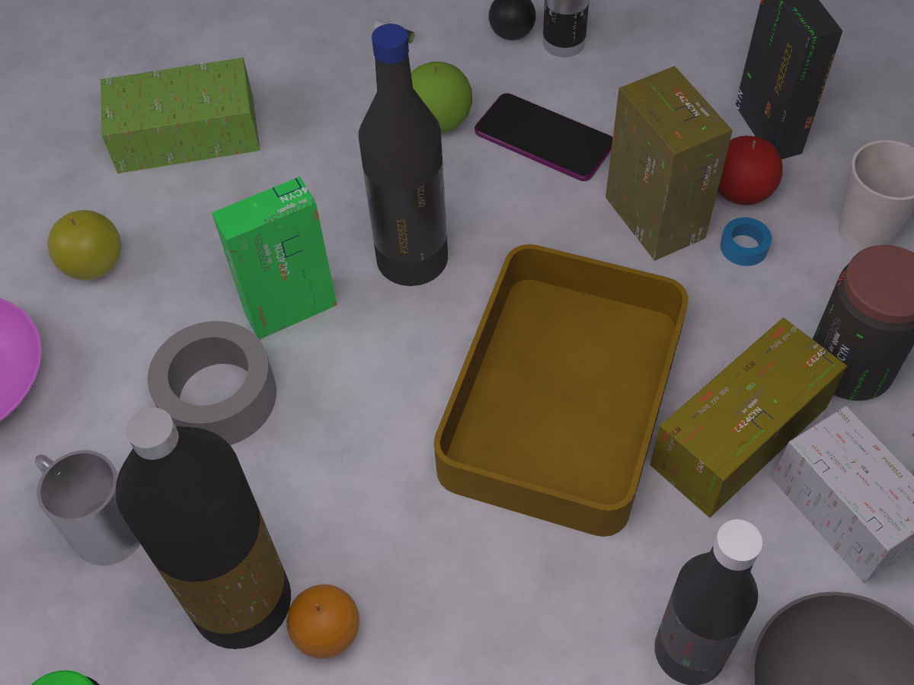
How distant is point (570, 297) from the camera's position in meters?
1.147

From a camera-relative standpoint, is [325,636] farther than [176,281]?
No

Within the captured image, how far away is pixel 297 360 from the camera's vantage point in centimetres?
111.9

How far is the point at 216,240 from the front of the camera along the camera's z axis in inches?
47.47

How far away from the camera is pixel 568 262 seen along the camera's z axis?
111.7cm

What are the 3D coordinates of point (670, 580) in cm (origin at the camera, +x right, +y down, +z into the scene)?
(18.7, 20.8, 98.2)

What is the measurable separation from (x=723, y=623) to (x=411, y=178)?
477 mm

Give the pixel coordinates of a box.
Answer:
[276,256]

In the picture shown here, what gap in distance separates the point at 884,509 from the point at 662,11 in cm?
71.7

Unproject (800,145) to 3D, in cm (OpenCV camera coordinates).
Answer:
(37.8, -21.7, 123.5)

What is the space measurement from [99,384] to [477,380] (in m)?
0.374

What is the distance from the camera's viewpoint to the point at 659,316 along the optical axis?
1.132 m

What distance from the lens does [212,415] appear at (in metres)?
1.031

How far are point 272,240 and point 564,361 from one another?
30.7 centimetres

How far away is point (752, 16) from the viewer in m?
1.375

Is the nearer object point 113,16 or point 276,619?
point 276,619

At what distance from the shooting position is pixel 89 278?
1.156 meters

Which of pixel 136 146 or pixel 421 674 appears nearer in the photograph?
pixel 421 674
